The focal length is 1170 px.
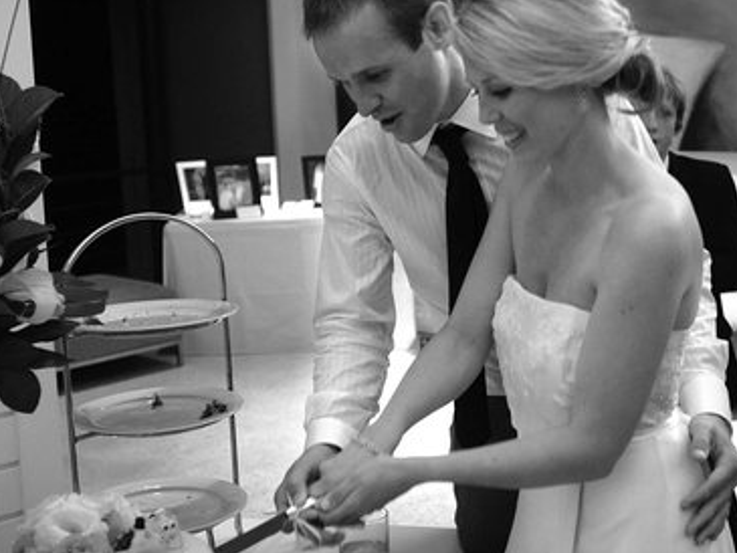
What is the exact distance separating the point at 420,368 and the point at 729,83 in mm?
4181

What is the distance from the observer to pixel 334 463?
4.61 ft

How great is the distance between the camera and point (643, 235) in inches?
53.5

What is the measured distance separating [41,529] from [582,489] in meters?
0.70

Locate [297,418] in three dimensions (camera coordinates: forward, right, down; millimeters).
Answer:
(5000, -301, 610)

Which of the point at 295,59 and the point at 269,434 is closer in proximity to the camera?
the point at 269,434

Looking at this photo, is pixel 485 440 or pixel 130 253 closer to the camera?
pixel 485 440

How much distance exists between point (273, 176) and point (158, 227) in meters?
1.59

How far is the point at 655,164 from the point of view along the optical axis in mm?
1494

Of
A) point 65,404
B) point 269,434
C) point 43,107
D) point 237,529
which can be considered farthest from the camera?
point 269,434

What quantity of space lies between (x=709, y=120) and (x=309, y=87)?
2.77 m

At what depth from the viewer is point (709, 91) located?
17.8 feet

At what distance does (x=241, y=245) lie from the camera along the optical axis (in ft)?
19.2

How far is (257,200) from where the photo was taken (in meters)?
6.28

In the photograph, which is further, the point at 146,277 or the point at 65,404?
the point at 146,277

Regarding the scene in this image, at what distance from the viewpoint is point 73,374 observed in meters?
5.75

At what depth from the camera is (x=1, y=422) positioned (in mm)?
2534

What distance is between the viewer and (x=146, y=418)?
8.59 feet

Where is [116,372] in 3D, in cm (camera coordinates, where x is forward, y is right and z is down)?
(585, -125, 48)

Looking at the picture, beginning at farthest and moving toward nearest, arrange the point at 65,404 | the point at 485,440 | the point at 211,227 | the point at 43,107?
the point at 211,227
the point at 65,404
the point at 485,440
the point at 43,107

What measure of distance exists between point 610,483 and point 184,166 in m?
4.88

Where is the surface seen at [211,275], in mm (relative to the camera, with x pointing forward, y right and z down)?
(5898, -790, -5)

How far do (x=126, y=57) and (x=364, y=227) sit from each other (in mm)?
6137
